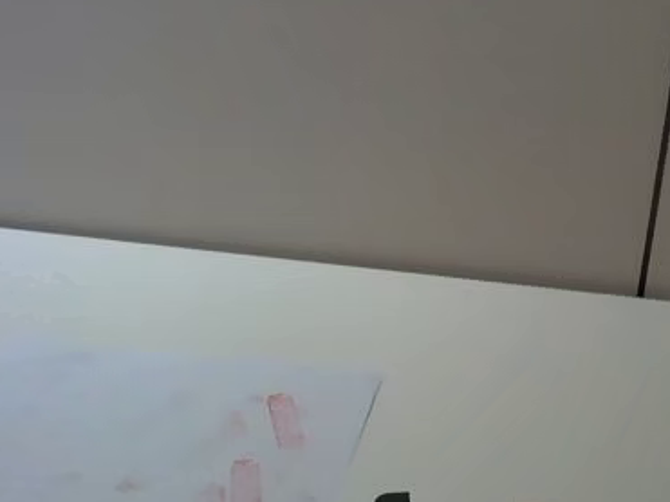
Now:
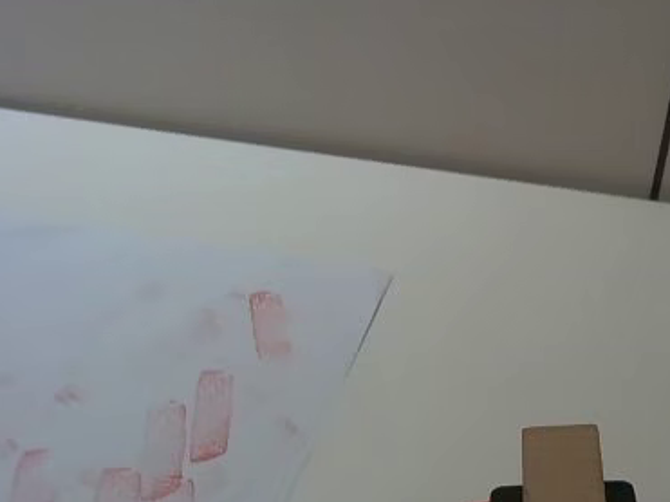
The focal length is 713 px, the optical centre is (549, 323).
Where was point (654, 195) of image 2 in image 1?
[640, 292]
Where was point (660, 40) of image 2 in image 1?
[633, 174]
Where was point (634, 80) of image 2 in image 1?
[615, 204]
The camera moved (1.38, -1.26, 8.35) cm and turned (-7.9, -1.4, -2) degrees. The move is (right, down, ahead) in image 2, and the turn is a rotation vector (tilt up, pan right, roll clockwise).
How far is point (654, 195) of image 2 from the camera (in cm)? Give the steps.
Match in image 1: (640, 292)
Lens distortion: small
With the camera's turn undone = (640, 292) rotated by (7.9, 1.4, 2) degrees = (662, 196)
Disparity in x = 662 - 654 = 8 px, too small to triangulate
Estimated depth ≈ 43.3 cm
